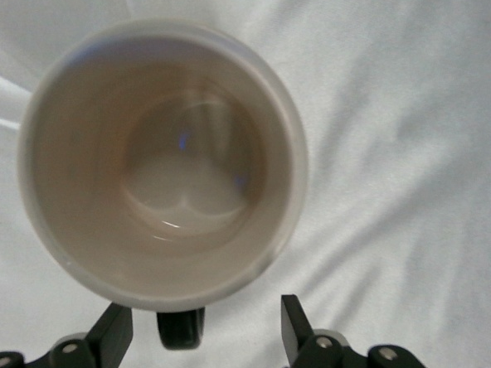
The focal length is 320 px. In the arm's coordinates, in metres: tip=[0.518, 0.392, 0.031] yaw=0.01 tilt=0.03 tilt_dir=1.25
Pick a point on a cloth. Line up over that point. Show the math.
Cloth: pixel (385, 69)
Going straight down, the gripper lands at: (206, 305)
Offset right in the image: about 0.101 m
Offset up in the image: about 0.123 m
Image right, in the arm's axes = (cos(yaw), sin(yaw)) = (cos(0.01), sin(0.01)) = (1.000, 0.010)
Image up, in the arm's axes = (-sin(yaw), cos(yaw)) = (-0.010, 1.000)
Move = offset right * image right + offset up * image up = 0.101 * (1.000, 0.010) + 0.123 * (-0.010, 1.000) = (0.100, 0.124) m
New position = tip + move = (0.518, 0.392) + (0.100, 0.124) = (0.618, 0.516) m
Length of the move = sqrt(0.100^2 + 0.124^2) = 0.159 m
Lined up before moving (within 0.02 m)? 0.159 >= 0.02, so no
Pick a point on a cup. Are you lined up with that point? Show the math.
Cup: pixel (162, 162)
Going straight down, the gripper lands at: (206, 305)
Offset right in the image: about -0.021 m
Offset up in the image: about 0.073 m
Image right, in the arm's axes = (cos(yaw), sin(yaw)) = (cos(0.01), sin(0.01)) = (1.000, 0.010)
Image up, in the arm's axes = (-sin(yaw), cos(yaw)) = (-0.010, 1.000)
Move = offset right * image right + offset up * image up = -0.021 * (1.000, 0.010) + 0.073 * (-0.010, 1.000) = (-0.022, 0.073) m
New position = tip + move = (0.518, 0.392) + (-0.022, 0.073) = (0.496, 0.465) m
Length of the move = sqrt((-0.022)^2 + 0.073^2) = 0.076 m
Lined up (within 0.02 m)? 0.076 >= 0.02, so no
